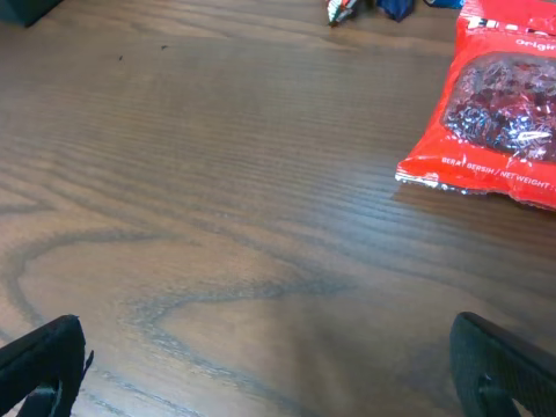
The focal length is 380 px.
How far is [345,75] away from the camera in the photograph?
268 millimetres

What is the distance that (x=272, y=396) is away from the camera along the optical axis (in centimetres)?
17.1

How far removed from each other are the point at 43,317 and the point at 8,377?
6.14 inches

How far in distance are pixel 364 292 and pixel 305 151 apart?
96 millimetres

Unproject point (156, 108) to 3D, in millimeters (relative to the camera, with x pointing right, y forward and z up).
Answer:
(-89, 273, 74)

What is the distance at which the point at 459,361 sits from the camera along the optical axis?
93mm

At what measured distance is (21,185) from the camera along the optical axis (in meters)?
0.249

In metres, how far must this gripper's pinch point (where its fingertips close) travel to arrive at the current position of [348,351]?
0.096

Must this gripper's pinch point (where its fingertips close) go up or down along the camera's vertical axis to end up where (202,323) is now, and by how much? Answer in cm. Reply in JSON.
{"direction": "down", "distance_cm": 2.4}

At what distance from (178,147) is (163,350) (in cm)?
13.0

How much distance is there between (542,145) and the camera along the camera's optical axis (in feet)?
0.605

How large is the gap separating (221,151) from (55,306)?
0.134 m

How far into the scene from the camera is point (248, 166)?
0.238 m

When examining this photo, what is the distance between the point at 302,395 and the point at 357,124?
163 millimetres

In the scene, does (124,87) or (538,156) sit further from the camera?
(124,87)

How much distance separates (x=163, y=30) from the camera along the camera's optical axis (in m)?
0.320

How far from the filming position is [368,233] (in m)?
0.206

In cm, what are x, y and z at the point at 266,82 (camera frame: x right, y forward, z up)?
(-0.8, 27.4, 9.2)

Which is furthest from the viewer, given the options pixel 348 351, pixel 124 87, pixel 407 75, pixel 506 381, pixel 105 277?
pixel 124 87

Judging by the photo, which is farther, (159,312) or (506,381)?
(159,312)

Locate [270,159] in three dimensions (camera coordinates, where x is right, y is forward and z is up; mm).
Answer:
(-5, 238, 31)

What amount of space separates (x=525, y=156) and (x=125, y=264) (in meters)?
0.216

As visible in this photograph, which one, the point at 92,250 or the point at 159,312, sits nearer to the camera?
the point at 159,312

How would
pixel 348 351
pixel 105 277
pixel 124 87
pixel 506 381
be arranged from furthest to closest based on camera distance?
pixel 124 87, pixel 105 277, pixel 348 351, pixel 506 381

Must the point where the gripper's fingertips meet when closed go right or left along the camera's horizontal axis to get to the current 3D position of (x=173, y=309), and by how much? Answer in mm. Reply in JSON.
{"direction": "left", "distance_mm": 51}

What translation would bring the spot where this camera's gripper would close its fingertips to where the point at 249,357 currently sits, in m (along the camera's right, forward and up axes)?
(-0.009, 0.085, -0.037)

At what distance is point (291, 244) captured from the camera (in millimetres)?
207
